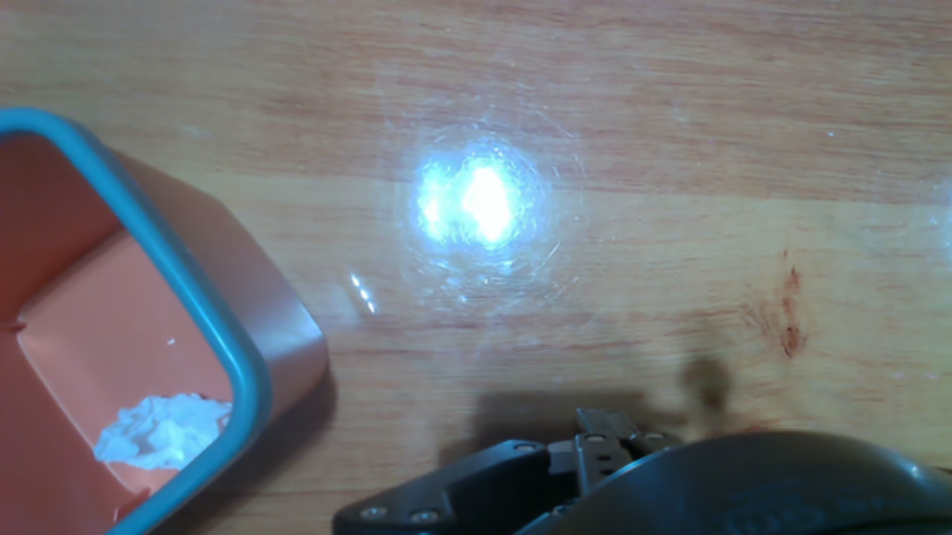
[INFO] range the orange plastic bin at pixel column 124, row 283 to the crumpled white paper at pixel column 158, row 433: 8.9 centimeters
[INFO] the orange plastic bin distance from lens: 39.0 centimeters
